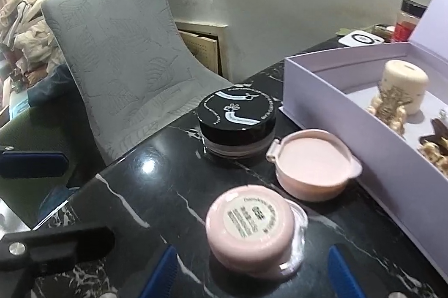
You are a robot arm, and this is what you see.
The true width of the black-lidded jar near (237, 121) is 6.0 centimeters.
Between the gold hair clip near (389, 109) and the dark brown star-shaped clip near (446, 147), the one that comes first in depth is the dark brown star-shaped clip.
In terms of distance to the camera, between the pink lidded dish near (313, 166) and the pink jar near (249, 229) the larger belongs to the pink lidded dish.
The distance separating the black-lidded jar near (237, 121) and the cream cylinder near (404, 84) is roughly 17.7 centimeters.
The distance of the gold hair clip near (389, 109) from the pink jar near (249, 229) is about 18.2 centimeters.
